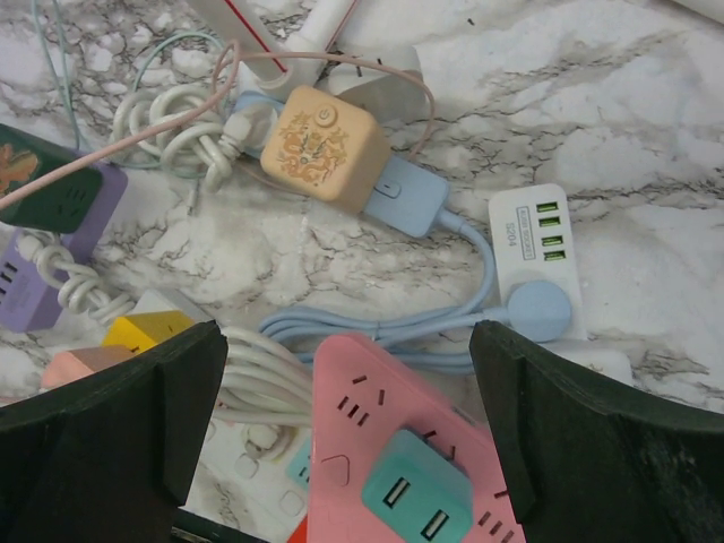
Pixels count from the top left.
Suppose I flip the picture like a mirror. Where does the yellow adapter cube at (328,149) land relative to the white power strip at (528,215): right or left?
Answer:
right
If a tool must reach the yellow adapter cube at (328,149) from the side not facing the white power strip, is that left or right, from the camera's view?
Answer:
left
